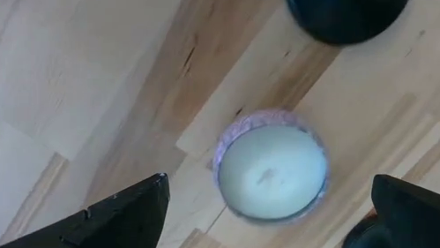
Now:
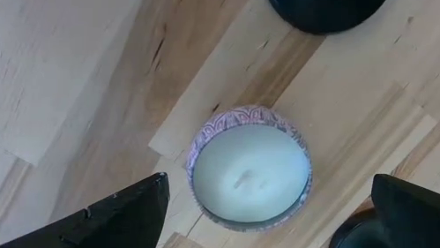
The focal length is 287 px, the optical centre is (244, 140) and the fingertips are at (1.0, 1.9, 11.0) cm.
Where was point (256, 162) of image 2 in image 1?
[278, 161]
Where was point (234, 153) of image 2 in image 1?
[257, 151]
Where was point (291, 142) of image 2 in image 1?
[311, 143]
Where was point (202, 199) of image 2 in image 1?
[226, 195]
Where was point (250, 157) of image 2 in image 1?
[273, 156]
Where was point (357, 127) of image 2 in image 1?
[372, 132]
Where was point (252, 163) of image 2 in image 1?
[274, 162]
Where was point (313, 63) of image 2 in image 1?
[331, 72]
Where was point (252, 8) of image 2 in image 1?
[276, 21]
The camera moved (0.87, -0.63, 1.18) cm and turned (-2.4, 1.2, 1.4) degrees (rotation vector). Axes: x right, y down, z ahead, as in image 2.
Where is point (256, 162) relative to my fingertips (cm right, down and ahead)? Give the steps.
Same point in image 1: (278, 161)
Lens distortion: small
Corrected for the turn = (278, 161) rotated by (2.4, -1.2, -1.4) degrees = (272, 148)
Disparity in x = 272 − 256 = 16 px
Pixels from centre = 272 − 244 = 28 px
Depth = (focal length × move right − pixels from centre × move ahead) ÷ disparity = (287 × 0.87 − 28 × 1.18) ÷ 16 = (249.69 − 33.04) ÷ 16 = 216.65 ÷ 16 = 13.5 cm
Right of the camera = (x − centre x) × depth ÷ focal length = (256 − 244) × 13.5 ÷ 287 = 0.6 cm
Down from the camera = (y − centre y) × depth ÷ focal length = (162 − 140) × 13.5 ÷ 287 = 1.0 cm
Offset = (right, down, depth) − fingertips = (0.6, 1.0, 13.5) − (1.0, 1.9, 11.0) = (-0.4, -0.9, 2.5) cm
Is that point where the fingertips would close? no
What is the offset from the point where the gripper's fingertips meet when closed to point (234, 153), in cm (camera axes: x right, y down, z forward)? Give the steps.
Same point in image 1: (257, 151)
Lens distortion: small
Corrected for the turn = (257, 151) rotated by (2.4, -1.2, -1.4) degrees = (251, 139)
Disparity in x = 251 − 234 = 17 px
Pixels from centre = 251 − 244 = 7 px
Depth = (focal length × move right − pixels from centre × move ahead) ÷ disparity = (287 × 0.87 − 7 × 1.18) ÷ 17 = (249.69 − 8.26) ÷ 17 = 241.43 ÷ 17 = 14.2 cm
Right of the camera = (x − centre x) × depth ÷ focal length = (234 − 244) × 14.2 ÷ 287 = -0.5 cm
Down from the camera = (y − centre y) × depth ÷ focal length = (153 − 140) × 14.2 ÷ 287 = 0.6 cm
Offset = (right, down, depth) − fingertips = (-0.5, 0.6, 14.2) − (1.0, 1.9, 11.0) = (-1.5, -1.3, 3.2) cm
Is that point where the fingertips would close? no
